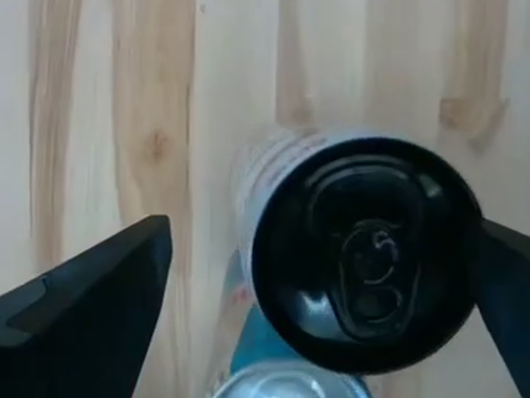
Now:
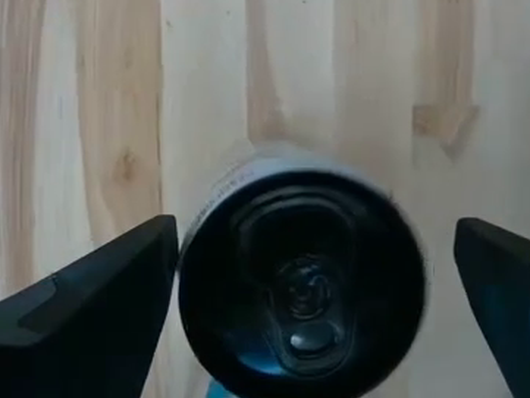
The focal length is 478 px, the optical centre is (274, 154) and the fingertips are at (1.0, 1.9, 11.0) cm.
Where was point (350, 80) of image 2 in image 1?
[378, 70]
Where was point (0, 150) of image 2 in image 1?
[36, 128]
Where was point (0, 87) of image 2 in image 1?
[38, 66]
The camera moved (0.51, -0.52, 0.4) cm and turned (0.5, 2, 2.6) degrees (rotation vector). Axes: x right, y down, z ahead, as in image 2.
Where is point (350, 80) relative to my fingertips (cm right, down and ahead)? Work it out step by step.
Match in image 1: (378, 70)
Lens distortion: small
Without the rotation = (378, 70) rotated by (-0.5, -2, -2.6) degrees = (357, 71)
Parallax in y = 71 − 80 = -9 px, too small to triangulate
Estimated depth ≈ 25.7 cm
Right of the camera = (x − centre x) × depth ÷ focal length = (350 − 274) × 25.7 ÷ 478 = 4.1 cm
Down from the camera = (y − centre y) × depth ÷ focal length = (80 − 154) × 25.7 ÷ 478 = -4.0 cm
From the fingertips = (right, down, depth) − fingertips = (4.1, -4.0, 25.7) − (1.0, 1.9, 11.0) = (3.1, -5.9, 14.7) cm
Is that point where the fingertips would close? no
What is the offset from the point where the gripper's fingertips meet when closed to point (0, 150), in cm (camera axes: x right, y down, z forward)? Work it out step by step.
Match in image 1: (36, 128)
Lens distortion: small
Without the rotation = (36, 128) rotated by (-0.5, -2, -2.6) degrees = (14, 143)
Parallax in x = 14 − 0 = 14 px
Pixels from centre = 14 − 274 = -260 px
Depth = (focal length × move right − pixels from centre × move ahead) ÷ parallax = (478 × 0.51 − (-260) × 0.4) ÷ 14 = (243.78 − (-104)) ÷ 14 = 347.78 ÷ 14 = 24.8 cm
Right of the camera = (x − centre x) × depth ÷ focal length = (0 − 274) × 24.8 ÷ 478 = -14.2 cm
Down from the camera = (y − centre y) × depth ÷ focal length = (150 − 154) × 24.8 ÷ 478 = -0.2 cm
From the fingertips = (right, down, depth) − fingertips = (-14.2, -0.2, 24.8) − (1.0, 1.9, 11.0) = (-15.2, -2.1, 13.8) cm
Is that point where the fingertips would close? no
